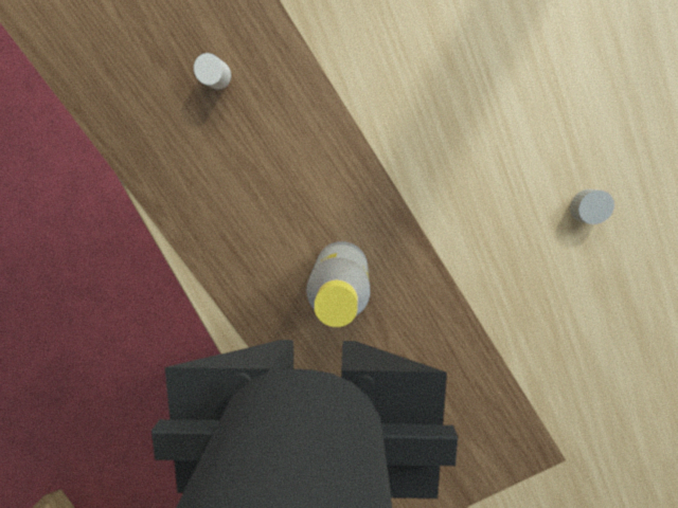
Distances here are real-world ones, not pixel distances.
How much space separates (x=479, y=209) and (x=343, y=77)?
167 mm

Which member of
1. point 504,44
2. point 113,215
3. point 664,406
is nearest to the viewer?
point 504,44

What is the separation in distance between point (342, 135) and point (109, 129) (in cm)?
21.1

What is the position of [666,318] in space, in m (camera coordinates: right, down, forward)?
(0.313, 0.061, 0.361)

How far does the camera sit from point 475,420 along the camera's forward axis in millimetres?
395

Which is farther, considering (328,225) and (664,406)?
(664,406)

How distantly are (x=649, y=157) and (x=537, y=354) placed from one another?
7.99 inches

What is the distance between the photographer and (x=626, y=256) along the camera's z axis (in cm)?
34.9

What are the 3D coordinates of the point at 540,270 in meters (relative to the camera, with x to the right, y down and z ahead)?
(0.190, 0.015, 0.356)

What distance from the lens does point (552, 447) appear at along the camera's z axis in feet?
1.305

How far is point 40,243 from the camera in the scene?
1.196 metres

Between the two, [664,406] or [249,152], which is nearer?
[249,152]

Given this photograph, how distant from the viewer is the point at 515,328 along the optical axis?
0.370 meters

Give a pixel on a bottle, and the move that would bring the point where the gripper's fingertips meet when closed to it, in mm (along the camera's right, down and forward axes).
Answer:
(339, 284), offset (9, -23, 98)

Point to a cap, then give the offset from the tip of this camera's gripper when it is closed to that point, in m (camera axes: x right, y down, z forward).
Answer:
(212, 71), offset (-0.094, -0.193, 0.144)

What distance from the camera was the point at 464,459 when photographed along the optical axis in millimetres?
406

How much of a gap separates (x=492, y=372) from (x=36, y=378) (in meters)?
1.551

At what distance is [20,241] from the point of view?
1197 mm

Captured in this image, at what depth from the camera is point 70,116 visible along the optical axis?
1.101 m
